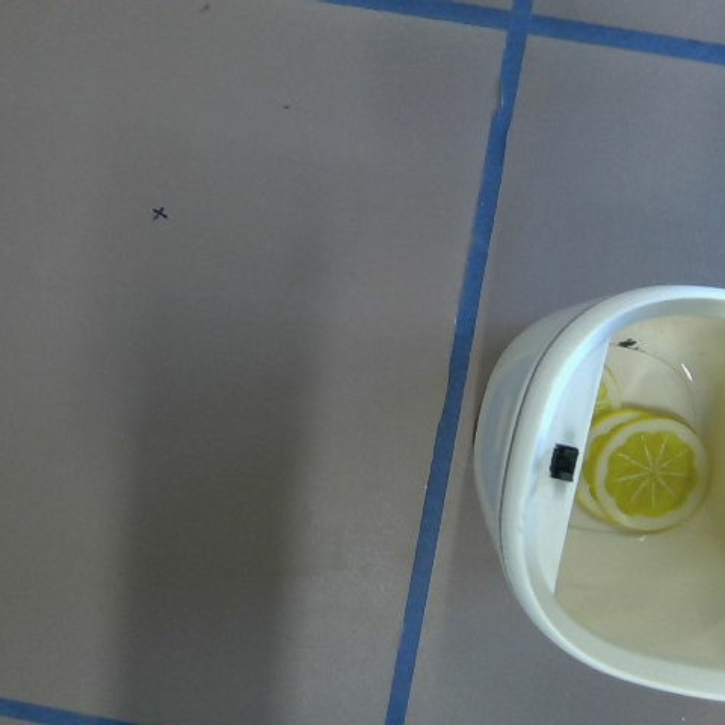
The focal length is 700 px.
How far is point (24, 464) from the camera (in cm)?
36.9
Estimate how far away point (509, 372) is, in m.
0.297
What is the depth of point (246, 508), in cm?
36.7
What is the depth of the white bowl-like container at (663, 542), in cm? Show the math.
True size ~ 13.2 cm
Endpoints: (663, 287), (663, 691)
Apparent size = 691 - 287 = 404 px
Depth = focal length * true size / apparent size = 700 * 13.2 / 404 = 22.9 cm
